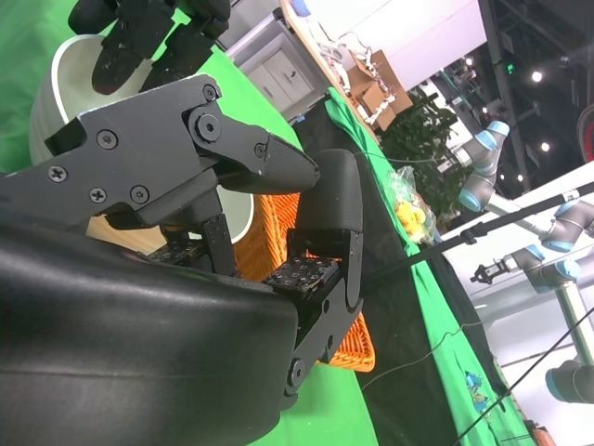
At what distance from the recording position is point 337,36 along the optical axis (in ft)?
7.966

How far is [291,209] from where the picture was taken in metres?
0.572

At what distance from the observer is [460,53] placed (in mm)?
2708

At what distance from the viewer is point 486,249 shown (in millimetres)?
1531

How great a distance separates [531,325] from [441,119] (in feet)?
11.319

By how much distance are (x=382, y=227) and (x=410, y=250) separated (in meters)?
0.105

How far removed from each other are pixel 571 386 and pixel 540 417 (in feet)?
1.405

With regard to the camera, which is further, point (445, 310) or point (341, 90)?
point (341, 90)

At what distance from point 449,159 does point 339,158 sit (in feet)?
4.262

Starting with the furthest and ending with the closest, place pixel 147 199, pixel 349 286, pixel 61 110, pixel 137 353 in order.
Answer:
pixel 61 110 → pixel 349 286 → pixel 147 199 → pixel 137 353

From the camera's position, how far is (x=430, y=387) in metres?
0.812

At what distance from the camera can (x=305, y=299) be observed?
11.3 cm

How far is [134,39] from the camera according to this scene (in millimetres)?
270

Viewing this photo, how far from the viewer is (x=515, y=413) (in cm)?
115.0

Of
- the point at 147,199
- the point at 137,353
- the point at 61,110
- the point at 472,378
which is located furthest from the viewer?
the point at 472,378

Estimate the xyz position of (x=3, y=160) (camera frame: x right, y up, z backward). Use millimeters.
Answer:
(-231, 48, -275)

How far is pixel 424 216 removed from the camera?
119.8cm

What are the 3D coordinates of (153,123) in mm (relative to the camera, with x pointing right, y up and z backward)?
(-34, 23, -82)

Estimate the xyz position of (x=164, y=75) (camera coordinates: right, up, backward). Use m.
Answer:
(-0.116, 0.124, -0.304)

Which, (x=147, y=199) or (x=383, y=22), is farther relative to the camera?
(x=383, y=22)

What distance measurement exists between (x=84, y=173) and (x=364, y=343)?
0.428 metres

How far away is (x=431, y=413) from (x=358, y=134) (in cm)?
90.3
